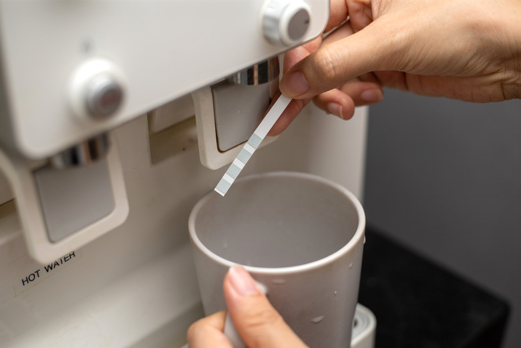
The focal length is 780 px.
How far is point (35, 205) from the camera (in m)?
0.370
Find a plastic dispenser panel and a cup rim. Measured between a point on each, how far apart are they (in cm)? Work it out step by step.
Plastic dispenser panel: at (73, 197), depth: about 38.1 cm
Cup rim: at (291, 268), depth: about 42.8 cm
Gap in the image plane: about 11.6 cm
Depth gap = 42.8 - 38.1 = 4.7 cm
Straight-line distance = sqrt(gap in the image plane^2 + depth gap^2) = sqrt(11.6^2 + 4.7^2) = 12.5 cm
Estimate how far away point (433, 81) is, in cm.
61.0
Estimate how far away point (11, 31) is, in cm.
31.4
